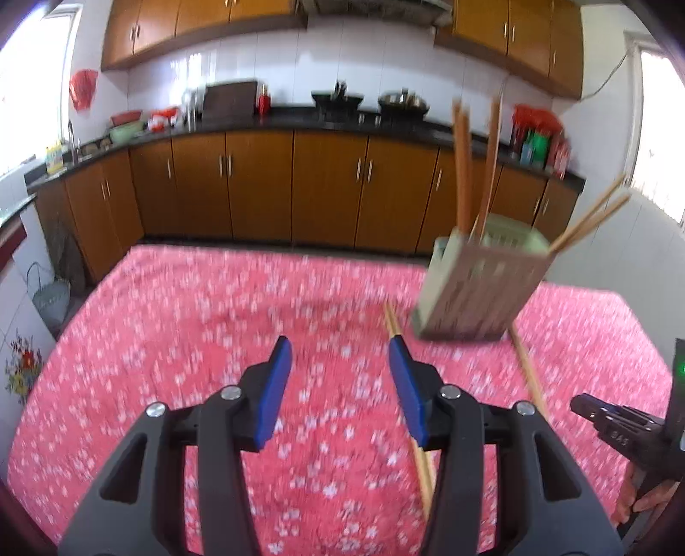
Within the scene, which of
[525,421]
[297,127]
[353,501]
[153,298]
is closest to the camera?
[525,421]

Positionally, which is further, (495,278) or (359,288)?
(359,288)

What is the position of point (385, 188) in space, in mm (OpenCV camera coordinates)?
(242, -487, 1349)

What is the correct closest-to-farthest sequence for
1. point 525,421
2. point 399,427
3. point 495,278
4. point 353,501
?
point 525,421
point 353,501
point 399,427
point 495,278

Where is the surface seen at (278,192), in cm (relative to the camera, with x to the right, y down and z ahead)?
(-34.7, -47.8, 136.7)

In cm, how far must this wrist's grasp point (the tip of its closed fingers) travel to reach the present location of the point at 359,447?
12.5

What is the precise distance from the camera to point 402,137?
1173 millimetres

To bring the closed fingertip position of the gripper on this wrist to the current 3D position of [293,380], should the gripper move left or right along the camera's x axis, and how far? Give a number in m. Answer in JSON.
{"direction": "left", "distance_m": 0.045}

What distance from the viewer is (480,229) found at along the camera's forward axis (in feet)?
0.651

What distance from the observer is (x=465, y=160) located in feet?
0.504

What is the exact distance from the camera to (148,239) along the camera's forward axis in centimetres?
154.4

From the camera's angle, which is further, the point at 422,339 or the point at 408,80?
the point at 408,80

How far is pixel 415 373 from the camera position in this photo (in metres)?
0.091

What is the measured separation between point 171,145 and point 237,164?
47.5cm

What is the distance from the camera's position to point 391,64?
133.0 cm

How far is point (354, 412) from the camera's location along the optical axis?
21.8 cm

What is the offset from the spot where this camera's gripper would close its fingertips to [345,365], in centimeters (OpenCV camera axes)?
(0.5, 5.4, 13.0)

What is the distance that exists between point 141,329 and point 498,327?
44.5 cm

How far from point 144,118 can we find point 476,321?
2530 millimetres

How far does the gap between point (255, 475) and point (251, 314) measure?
186mm

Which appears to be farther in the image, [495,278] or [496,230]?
[496,230]

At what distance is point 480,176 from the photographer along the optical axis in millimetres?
1255

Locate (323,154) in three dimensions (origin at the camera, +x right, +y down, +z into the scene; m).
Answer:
(-0.090, -0.638, 1.242)

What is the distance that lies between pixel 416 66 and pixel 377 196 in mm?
1081

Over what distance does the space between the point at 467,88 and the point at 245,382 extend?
214.4 cm

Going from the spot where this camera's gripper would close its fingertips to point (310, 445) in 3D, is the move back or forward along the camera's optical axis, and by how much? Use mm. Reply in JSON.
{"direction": "forward", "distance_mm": 58}

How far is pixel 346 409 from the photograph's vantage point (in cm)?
22.0
